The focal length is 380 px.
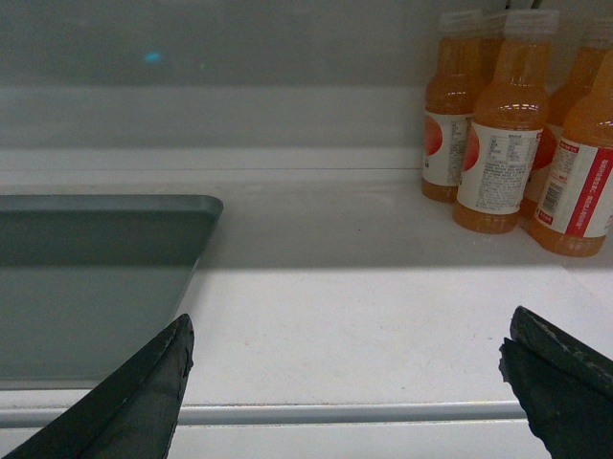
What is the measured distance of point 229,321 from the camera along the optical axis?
28.3 cm

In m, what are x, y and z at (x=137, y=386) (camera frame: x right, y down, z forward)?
(-0.033, 0.029, 0.072)

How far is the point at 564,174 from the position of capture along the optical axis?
344mm

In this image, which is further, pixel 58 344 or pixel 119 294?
pixel 119 294

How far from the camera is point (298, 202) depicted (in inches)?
18.63

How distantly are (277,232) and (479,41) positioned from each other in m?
0.280

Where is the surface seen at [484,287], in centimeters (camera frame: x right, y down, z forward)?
(14.4, 4.3, 32.0)

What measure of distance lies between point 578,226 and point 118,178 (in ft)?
1.781

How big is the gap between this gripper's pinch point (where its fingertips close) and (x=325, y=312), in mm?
195

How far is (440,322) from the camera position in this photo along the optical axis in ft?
0.926

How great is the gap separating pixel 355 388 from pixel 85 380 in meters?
0.164

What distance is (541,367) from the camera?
0.085m

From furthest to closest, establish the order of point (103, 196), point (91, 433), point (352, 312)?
point (103, 196) > point (352, 312) > point (91, 433)

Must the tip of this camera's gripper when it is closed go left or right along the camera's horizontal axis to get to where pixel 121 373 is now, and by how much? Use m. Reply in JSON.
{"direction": "left", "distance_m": 0.047}

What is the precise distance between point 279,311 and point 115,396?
0.737ft

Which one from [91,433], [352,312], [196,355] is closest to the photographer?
[91,433]

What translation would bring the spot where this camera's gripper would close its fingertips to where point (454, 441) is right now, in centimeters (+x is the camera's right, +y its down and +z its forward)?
(7.1, 9.3, 11.3)

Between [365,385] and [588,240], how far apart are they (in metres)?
0.272

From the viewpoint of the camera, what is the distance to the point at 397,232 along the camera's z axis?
1.327 feet

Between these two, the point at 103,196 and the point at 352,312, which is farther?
the point at 103,196

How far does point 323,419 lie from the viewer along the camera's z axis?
0.219 metres

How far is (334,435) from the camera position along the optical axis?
0.212m

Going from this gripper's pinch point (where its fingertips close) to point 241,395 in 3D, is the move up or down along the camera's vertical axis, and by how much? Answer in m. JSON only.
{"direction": "down", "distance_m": 0.072}

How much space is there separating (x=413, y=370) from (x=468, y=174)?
8.83 inches

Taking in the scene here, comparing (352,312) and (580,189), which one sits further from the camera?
(580,189)

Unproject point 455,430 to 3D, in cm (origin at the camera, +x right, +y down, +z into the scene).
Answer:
(8.1, 11.1, 21.5)

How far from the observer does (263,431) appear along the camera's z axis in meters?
0.212
